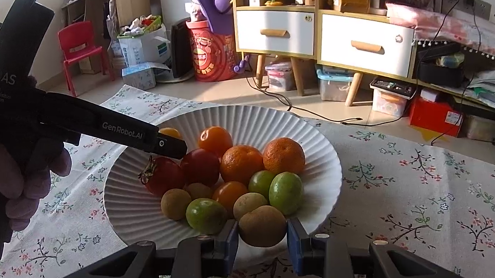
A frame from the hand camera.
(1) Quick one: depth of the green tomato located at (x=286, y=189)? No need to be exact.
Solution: The green tomato located at (x=286, y=189) sits about 19 centimetres away.
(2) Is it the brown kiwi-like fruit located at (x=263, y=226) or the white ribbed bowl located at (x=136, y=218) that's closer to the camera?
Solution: Pretty sure it's the brown kiwi-like fruit.
